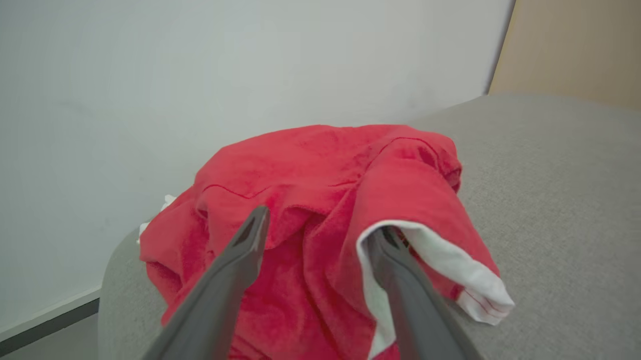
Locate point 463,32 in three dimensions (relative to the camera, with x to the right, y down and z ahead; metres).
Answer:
(0.461, -0.533, 0.753)

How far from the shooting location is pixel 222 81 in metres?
0.469

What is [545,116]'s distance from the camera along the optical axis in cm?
40.6

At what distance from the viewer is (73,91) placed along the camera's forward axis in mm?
360

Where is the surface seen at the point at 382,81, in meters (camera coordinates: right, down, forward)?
(0.176, -0.329, 0.679)

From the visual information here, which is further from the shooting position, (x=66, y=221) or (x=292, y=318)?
(x=66, y=221)

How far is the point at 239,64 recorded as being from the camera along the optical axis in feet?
1.542

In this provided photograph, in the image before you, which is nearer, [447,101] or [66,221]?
[66,221]

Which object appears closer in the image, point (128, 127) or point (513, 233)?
point (513, 233)

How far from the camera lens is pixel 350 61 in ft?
1.955

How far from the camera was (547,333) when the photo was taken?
13.8 centimetres

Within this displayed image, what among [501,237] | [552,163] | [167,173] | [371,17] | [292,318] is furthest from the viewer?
[371,17]

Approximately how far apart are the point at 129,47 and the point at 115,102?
93mm

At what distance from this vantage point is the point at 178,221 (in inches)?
6.52

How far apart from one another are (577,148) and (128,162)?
71.7cm

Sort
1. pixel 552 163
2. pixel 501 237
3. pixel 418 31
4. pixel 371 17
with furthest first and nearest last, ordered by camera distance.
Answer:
pixel 418 31 > pixel 371 17 > pixel 552 163 > pixel 501 237

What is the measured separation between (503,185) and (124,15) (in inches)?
22.33

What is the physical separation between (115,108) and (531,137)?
2.167ft

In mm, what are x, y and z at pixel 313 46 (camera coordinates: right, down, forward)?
(-14, -333, 528)

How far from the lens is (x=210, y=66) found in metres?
0.447

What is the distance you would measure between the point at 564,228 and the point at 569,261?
3.9cm

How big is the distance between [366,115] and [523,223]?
22.29 inches

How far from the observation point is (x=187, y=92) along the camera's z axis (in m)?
0.447
